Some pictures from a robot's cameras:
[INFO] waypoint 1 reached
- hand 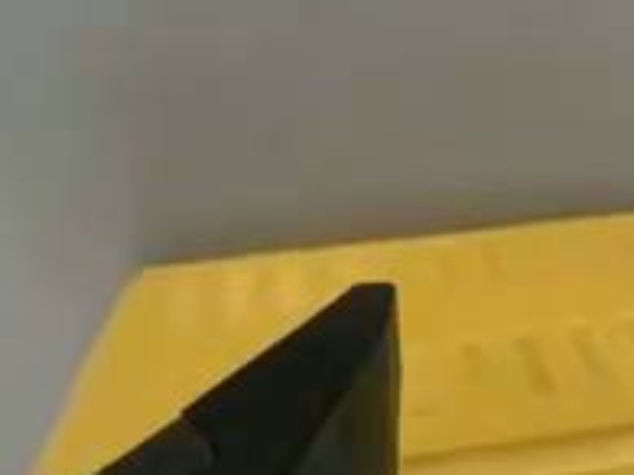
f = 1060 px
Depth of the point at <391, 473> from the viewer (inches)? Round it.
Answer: 4 inches or so.
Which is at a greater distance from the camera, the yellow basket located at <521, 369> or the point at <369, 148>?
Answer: The point at <369, 148>, I'd say.
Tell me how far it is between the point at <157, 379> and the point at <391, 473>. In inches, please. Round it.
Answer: Best guess: 2 inches.
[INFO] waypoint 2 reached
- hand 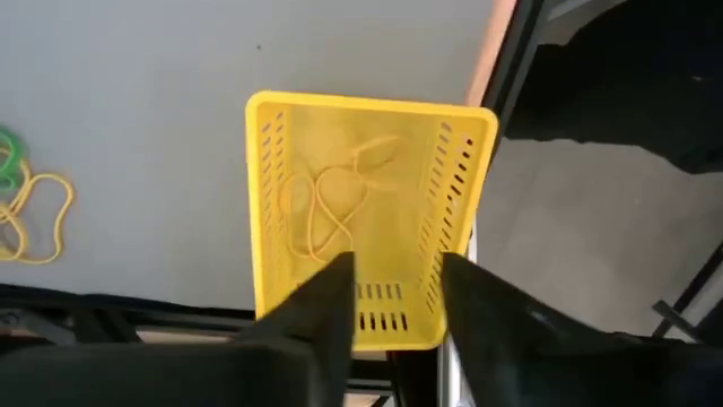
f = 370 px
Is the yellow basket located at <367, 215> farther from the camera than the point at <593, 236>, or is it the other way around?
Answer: The point at <593, 236> is farther.
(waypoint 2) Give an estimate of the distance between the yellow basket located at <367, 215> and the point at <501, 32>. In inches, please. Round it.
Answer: Best guess: 5 inches.
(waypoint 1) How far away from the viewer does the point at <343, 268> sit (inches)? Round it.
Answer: The point at <343, 268> sits about 6 inches away.
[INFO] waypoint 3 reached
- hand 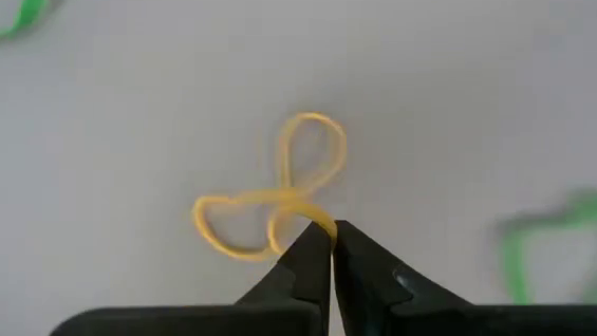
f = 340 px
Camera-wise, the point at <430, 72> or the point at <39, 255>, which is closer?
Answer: Looks like the point at <430, 72>.
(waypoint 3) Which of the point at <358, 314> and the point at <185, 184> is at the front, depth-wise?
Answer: It's the point at <358, 314>.
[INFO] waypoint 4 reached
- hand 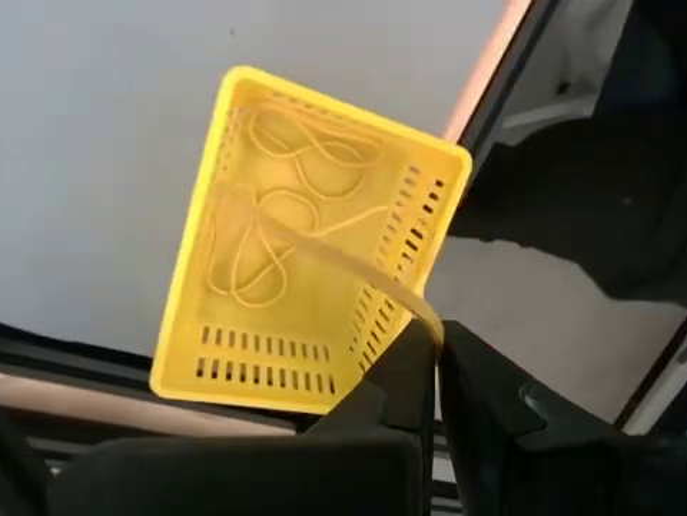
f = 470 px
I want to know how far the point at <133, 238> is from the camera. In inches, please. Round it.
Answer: Estimated at 10 inches.
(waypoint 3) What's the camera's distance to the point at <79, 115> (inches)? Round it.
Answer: I'd estimate 6 inches.
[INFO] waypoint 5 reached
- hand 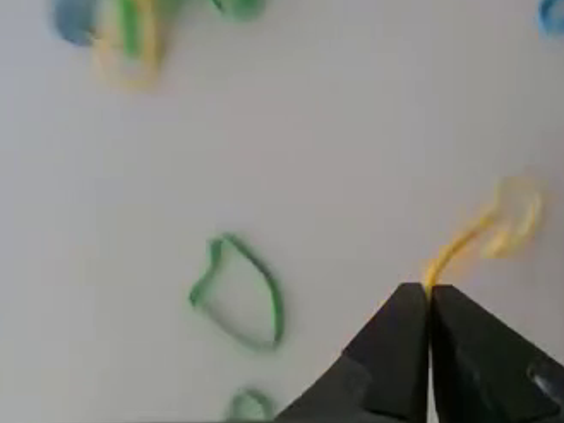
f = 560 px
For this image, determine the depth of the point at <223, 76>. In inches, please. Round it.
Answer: 11 inches or so.
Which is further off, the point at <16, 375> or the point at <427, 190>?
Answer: My answer is the point at <16, 375>.
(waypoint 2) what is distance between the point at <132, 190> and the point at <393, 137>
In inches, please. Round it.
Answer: My estimate is 6 inches.
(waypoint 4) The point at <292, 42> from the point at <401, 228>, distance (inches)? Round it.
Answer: I get 4 inches.
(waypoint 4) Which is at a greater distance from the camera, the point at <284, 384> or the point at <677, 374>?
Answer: That's the point at <677, 374>.
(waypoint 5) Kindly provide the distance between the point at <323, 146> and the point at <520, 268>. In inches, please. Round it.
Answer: roughly 4 inches
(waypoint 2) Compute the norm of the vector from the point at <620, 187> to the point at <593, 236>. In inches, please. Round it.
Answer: ~8 inches
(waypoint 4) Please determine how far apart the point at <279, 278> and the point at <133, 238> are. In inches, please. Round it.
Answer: Somewhere around 3 inches.
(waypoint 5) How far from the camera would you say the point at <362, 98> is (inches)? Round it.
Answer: The point at <362, 98> sits about 10 inches away.
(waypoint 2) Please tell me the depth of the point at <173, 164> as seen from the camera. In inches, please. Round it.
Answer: Close to 9 inches.
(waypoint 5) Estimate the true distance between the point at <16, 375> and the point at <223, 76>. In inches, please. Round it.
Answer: About 10 inches.
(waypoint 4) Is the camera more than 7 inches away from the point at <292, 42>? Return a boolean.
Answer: True
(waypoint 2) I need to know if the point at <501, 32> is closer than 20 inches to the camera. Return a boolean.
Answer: True
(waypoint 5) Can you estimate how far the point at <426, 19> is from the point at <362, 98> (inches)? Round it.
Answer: Best guess: 2 inches.
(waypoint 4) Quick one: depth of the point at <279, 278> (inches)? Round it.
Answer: It's roughly 11 inches from the lens.
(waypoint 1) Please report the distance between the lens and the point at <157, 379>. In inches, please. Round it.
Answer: Close to 5 inches.
